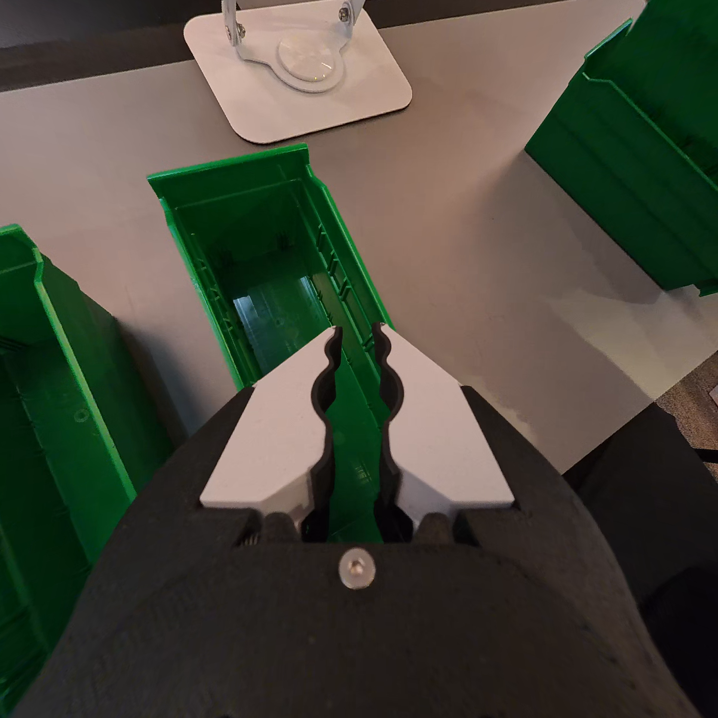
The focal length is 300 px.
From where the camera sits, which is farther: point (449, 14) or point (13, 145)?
point (449, 14)

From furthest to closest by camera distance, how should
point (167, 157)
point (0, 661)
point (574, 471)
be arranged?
point (574, 471) → point (167, 157) → point (0, 661)

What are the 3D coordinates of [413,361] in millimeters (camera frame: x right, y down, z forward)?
(19, 1, 106)

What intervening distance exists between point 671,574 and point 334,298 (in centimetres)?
44.8

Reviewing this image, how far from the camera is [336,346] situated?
0.404 feet

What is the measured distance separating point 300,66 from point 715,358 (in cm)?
195.8

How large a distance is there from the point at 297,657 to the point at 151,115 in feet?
1.43

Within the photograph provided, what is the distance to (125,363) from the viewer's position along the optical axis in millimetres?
234

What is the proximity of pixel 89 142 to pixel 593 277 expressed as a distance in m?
0.56

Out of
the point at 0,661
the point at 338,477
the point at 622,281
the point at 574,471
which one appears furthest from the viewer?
the point at 622,281

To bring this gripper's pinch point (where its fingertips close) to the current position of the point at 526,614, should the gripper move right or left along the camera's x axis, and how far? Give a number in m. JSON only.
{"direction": "right", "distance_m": 0.024}

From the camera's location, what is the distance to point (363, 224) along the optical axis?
12.87 inches

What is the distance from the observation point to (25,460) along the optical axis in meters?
0.21

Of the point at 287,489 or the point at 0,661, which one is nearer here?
the point at 287,489

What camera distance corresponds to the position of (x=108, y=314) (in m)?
0.25

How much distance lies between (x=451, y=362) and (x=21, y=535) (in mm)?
348

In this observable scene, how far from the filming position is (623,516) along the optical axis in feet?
1.09

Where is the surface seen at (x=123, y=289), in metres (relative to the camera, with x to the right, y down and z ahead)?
(-0.206, -0.061, 0.265)

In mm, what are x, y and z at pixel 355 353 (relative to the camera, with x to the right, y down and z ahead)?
(-3, -5, 266)

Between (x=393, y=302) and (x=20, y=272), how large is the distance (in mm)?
276

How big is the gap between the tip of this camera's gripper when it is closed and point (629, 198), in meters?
0.41

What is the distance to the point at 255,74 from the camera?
331 mm

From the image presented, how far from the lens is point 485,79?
1.341ft

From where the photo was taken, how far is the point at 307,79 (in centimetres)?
33.8

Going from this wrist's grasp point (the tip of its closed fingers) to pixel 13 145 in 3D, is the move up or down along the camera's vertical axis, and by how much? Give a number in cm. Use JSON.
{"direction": "up", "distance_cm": 17.6}

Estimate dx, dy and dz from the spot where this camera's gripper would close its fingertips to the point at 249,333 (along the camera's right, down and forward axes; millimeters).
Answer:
(-101, -8, 125)

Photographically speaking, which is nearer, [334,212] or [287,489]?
[287,489]
